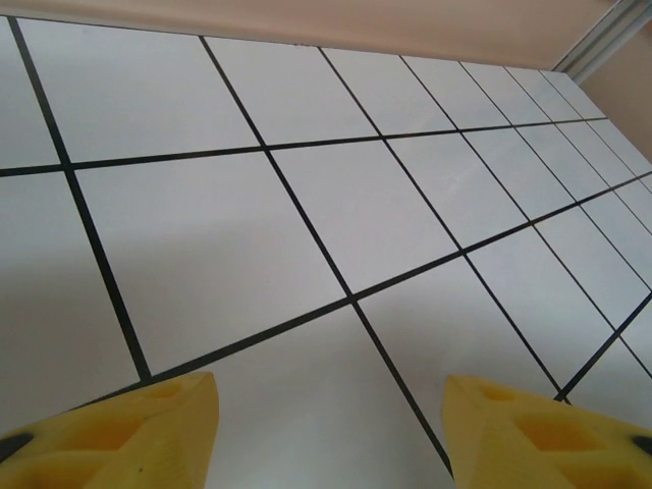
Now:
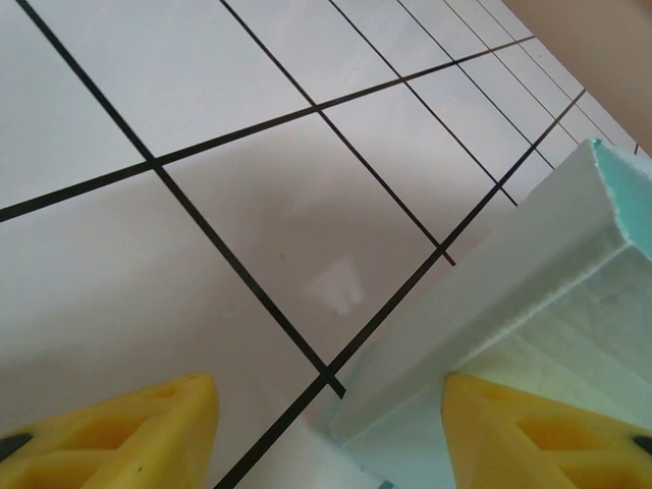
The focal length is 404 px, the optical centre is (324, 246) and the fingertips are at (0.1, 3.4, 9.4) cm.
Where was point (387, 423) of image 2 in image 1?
out of view
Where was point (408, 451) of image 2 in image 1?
out of view
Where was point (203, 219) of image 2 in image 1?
[384, 351]
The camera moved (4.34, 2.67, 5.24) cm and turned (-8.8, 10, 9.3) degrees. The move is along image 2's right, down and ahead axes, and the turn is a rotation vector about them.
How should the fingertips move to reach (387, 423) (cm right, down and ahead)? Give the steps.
In image 1: out of view, so can't triangulate
Estimated depth ≈ 10.6 cm
Right of the camera = (x - centre x) · depth / focal length = (387 - 324) · 10.6 / 404 = 1.7 cm
Down from the camera = (y - centre y) · depth / focal length = (423 - 246) · 10.6 / 404 = 4.6 cm
From the fingertips = (right, down, depth) - fingertips = (1.7, 4.6, 10.6) - (0.1, 3.4, 9.4) = (1.6, 1.2, 1.2) cm
Between the fingers? maybe
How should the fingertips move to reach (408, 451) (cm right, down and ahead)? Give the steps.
In image 1: out of view, so can't triangulate
Estimated depth ≈ 11.3 cm
Right of the camera = (x - centre x) · depth / focal length = (408 - 324) · 11.3 / 404 = 2.3 cm
Down from the camera = (y - centre y) · depth / focal length = (451 - 246) · 11.3 / 404 = 5.7 cm
From the fingertips = (right, down, depth) - fingertips = (2.3, 5.7, 11.3) - (0.1, 3.4, 9.4) = (2.2, 2.3, 1.9) cm
Between the fingers? no
